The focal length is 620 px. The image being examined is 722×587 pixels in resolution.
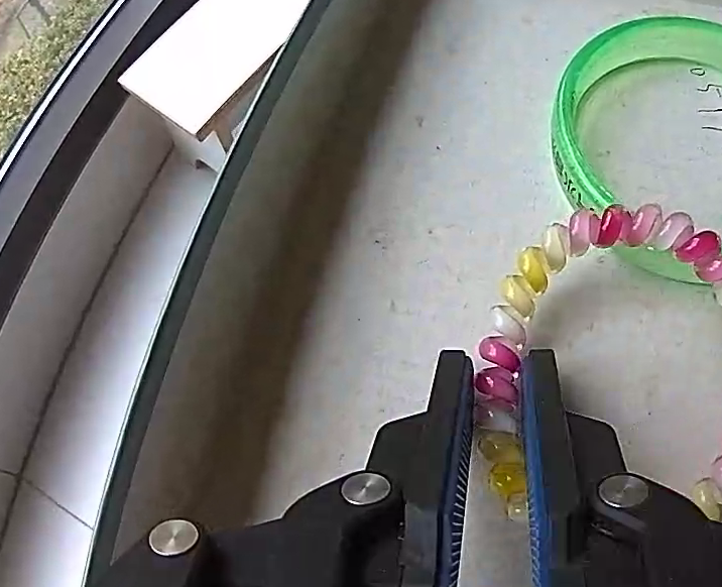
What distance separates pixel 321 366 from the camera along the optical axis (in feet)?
0.463

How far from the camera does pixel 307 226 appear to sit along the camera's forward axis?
5.96 inches

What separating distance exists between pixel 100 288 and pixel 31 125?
24.1 centimetres

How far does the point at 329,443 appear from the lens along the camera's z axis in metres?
0.134

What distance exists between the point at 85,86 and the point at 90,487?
0.506 metres

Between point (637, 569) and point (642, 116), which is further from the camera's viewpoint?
point (642, 116)

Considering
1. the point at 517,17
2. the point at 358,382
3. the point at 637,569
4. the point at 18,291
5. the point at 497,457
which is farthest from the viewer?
the point at 18,291

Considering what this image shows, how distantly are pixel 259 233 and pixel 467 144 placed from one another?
0.190 feet

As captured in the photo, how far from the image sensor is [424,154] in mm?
156

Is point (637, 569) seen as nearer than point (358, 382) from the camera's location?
Yes

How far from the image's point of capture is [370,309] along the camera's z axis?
144 millimetres

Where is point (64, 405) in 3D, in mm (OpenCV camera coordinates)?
(-413, 161, 780)

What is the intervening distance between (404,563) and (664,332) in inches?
3.26

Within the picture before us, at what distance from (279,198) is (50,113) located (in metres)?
0.729

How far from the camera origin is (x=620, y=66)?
5.90 inches

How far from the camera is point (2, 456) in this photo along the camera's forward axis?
0.724 m

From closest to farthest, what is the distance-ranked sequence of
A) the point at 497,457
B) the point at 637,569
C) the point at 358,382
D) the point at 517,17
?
the point at 637,569, the point at 497,457, the point at 358,382, the point at 517,17

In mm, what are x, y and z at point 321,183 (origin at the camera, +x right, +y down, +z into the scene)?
(-10, -27, 155)

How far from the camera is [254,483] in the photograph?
0.134 m

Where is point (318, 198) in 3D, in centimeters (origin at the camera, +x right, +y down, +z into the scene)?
(-1.1, -2.3, 15.4)

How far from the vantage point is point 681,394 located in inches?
4.70

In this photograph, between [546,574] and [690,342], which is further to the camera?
[690,342]

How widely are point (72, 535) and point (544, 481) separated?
0.818m
